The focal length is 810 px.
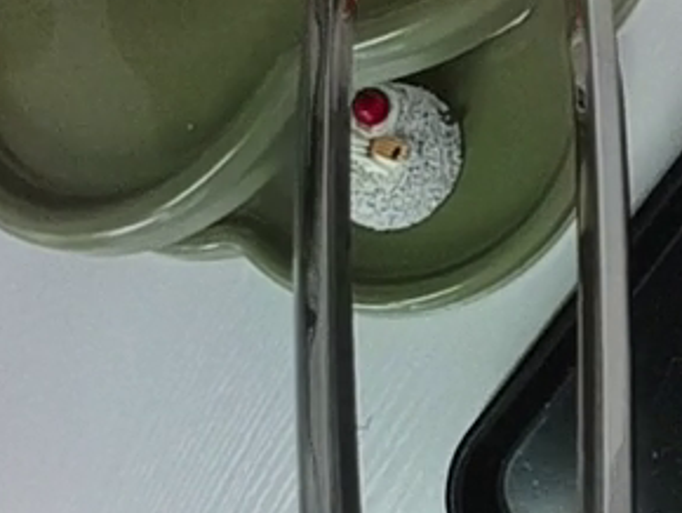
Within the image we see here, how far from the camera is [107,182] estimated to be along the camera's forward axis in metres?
0.20

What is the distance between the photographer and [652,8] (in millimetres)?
291

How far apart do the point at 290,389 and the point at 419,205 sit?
9.1 centimetres

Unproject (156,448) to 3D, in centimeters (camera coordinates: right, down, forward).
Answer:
(-8.2, 8.2, 34.2)

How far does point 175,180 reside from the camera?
0.19m

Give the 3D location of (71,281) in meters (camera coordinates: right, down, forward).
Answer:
(-0.126, 0.010, 0.366)

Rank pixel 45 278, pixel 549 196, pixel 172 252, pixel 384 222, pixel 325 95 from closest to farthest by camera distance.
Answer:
pixel 325 95 < pixel 549 196 < pixel 384 222 < pixel 172 252 < pixel 45 278

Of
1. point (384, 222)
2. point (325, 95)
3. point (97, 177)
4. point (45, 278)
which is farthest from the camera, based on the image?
point (45, 278)

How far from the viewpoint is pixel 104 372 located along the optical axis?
13.97 inches

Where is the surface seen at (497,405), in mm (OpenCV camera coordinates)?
(53, 51, 269)

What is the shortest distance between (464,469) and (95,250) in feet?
0.48

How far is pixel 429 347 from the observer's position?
0.31 meters

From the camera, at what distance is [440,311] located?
0.30 m

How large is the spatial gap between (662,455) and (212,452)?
0.596 ft

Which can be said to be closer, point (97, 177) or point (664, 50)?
point (97, 177)

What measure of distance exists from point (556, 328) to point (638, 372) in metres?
0.04

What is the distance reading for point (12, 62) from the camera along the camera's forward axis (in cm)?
22.2

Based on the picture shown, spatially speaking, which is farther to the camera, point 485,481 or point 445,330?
point 445,330

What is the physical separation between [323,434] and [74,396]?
0.31 metres

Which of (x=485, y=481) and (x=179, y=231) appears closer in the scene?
(x=179, y=231)

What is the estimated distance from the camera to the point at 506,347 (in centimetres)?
29.5

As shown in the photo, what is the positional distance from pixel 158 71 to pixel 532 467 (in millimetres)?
190

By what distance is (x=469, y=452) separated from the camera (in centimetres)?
27.0
